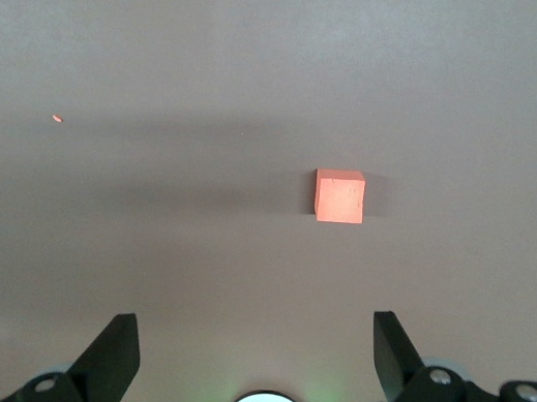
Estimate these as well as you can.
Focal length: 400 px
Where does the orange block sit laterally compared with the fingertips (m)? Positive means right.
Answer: 0.090
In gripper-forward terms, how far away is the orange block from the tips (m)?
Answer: 0.365
